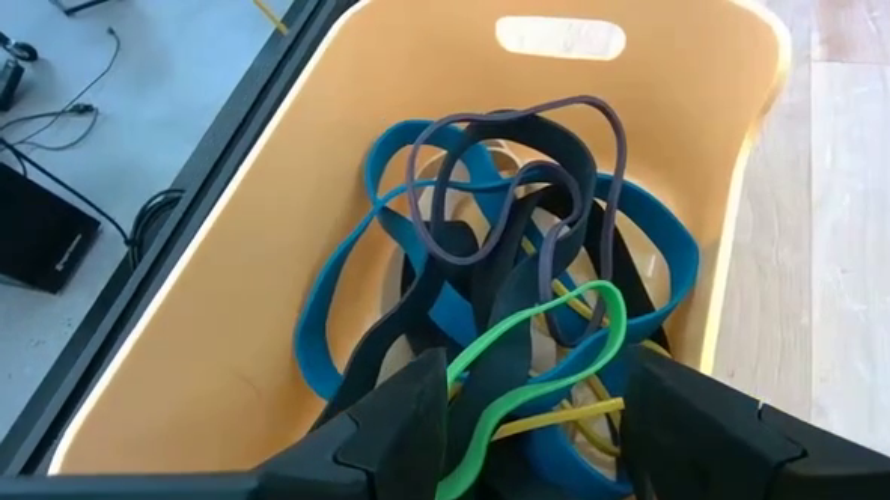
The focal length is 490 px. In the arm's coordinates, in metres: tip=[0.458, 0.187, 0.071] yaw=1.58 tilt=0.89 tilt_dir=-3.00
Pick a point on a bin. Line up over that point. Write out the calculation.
Bin: pixel (202, 401)
Where the gripper would land: (539, 395)
Offset right in the picture: about -0.097 m
Offset up in the picture: about 0.001 m
Picture right, in the arm's axes = (cos(yaw), sin(yaw)) = (cos(1.58), sin(1.58)) = (-0.009, 1.000)
Picture up, in the arm's axes = (-sin(yaw), cos(yaw)) = (-1.000, -0.009)
Move = offset right * picture right + offset up * picture up = -0.097 * (-0.009, 1.000) + 0.001 * (-1.000, -0.009) = (0.000, -0.097) m
New position = tip + move = (0.458, 0.187) + (0.000, -0.097) = (0.458, 0.090) m
Length of the move = sqrt(0.000^2 + (-0.097)^2) = 0.097 m
Lined up before the move (within 0.02 m)? 0.097 >= 0.02, so no
